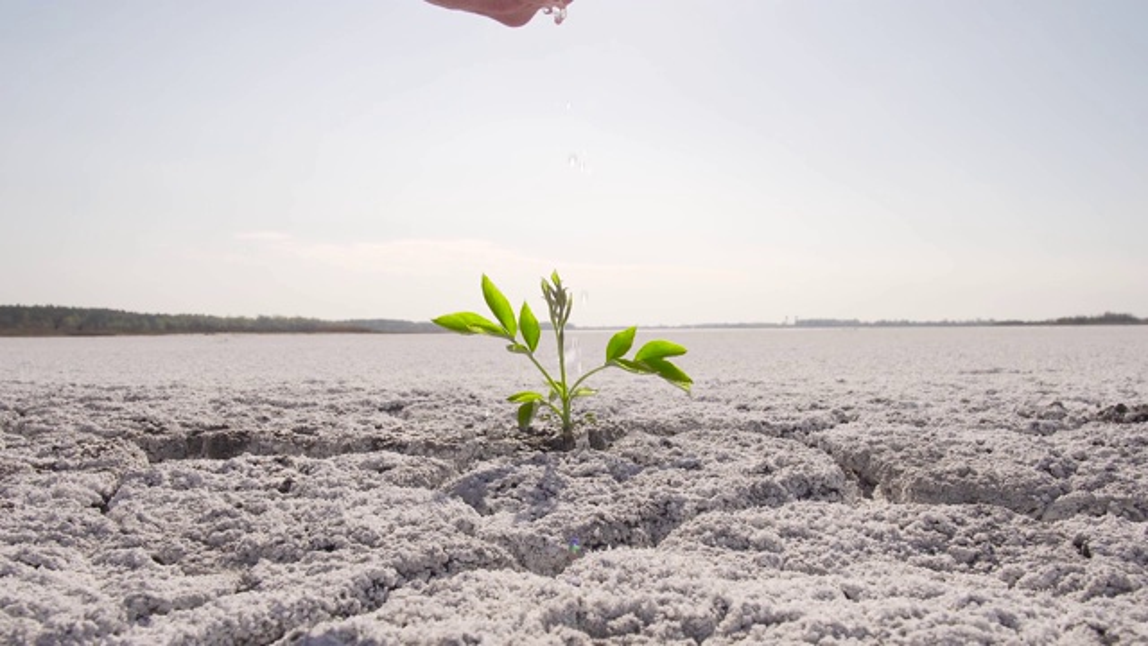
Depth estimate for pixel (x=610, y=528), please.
49.8cm.

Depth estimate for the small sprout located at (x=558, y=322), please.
66.7cm.

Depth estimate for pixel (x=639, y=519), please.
50.8cm.

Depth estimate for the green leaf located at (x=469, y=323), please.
65.9cm.

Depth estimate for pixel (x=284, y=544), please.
46.8cm.

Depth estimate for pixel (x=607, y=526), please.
49.8cm.

